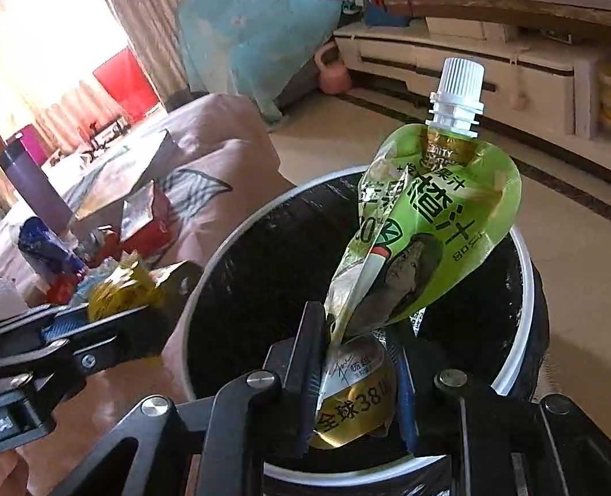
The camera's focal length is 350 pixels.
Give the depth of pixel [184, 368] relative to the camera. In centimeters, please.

18.0 centimeters.

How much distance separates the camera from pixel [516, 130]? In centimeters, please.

86.5 centimeters.

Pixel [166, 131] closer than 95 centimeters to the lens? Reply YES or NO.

YES.

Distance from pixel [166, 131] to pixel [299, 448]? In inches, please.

21.9 inches.

